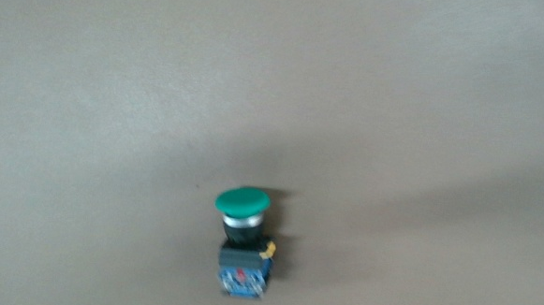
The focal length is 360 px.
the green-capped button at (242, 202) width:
0.037 metres.
